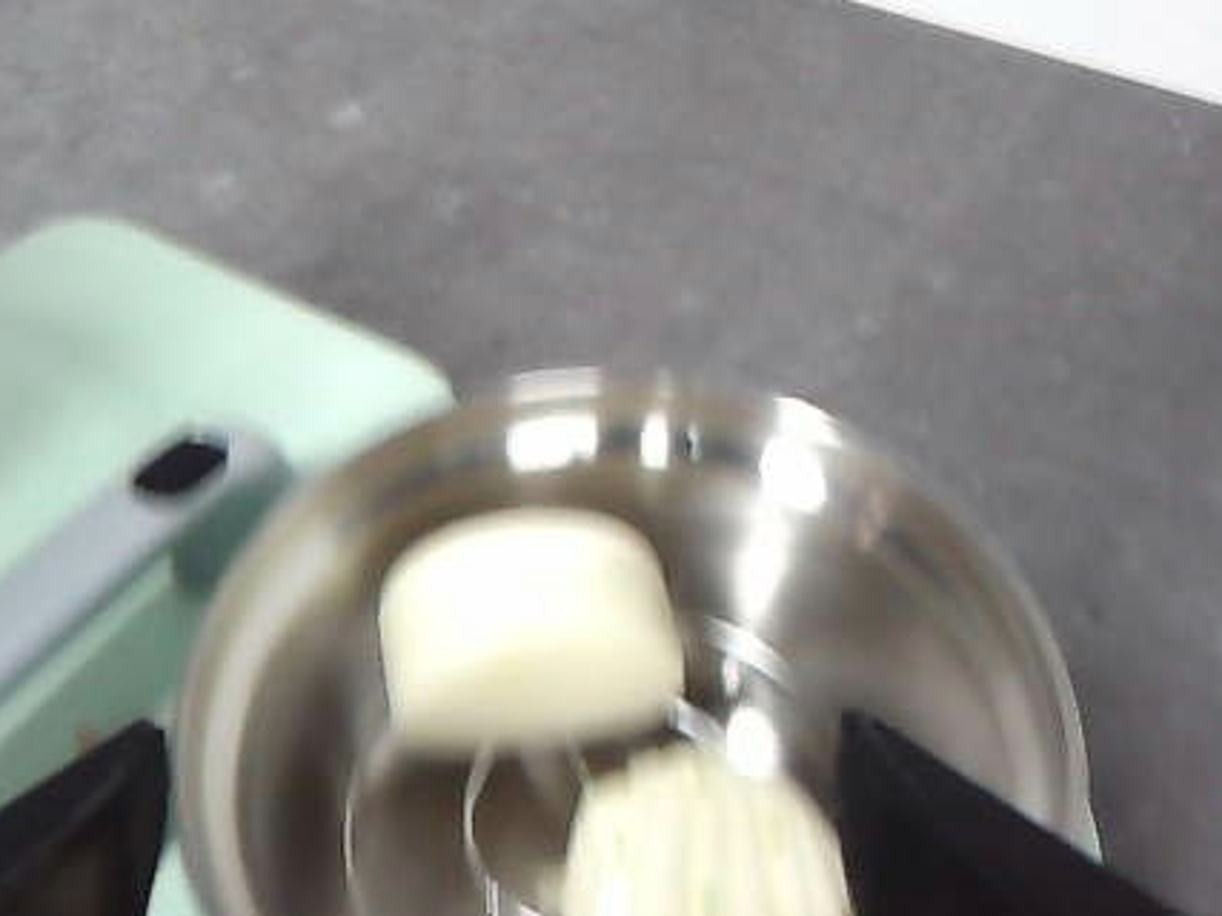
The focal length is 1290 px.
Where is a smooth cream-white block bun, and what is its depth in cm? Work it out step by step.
Location: (528, 634)
Edge pixels: (383, 641), (671, 613)
Span in pixels = sqrt((671 - 383)^2 + (641 - 613)^2) = 289 px
True span: about 5.8 cm
Depth = focal length * true span / span in pixels = 1290 * 5.8 / 289 = 25.9 cm
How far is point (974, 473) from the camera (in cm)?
43.3
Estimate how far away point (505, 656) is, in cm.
25.1
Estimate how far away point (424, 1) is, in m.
0.648
